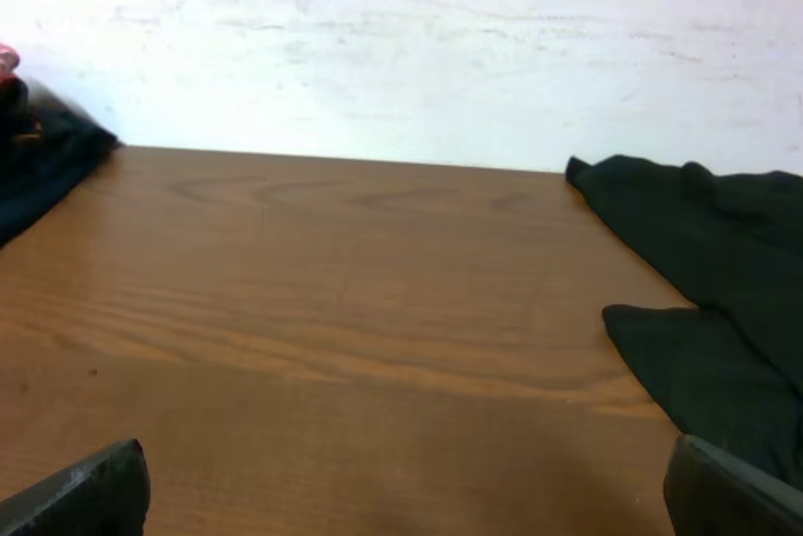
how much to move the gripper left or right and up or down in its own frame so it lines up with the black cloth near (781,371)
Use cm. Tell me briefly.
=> Move 23.4 cm to the right and 11.0 cm down.
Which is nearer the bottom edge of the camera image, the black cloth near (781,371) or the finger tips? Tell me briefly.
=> The finger tips are nearer the bottom of the camera image than the black cloth near (781,371).
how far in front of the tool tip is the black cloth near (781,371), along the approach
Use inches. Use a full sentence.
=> The approach depth from the fingertips to the black cloth near (781,371) is about 8.0 in.
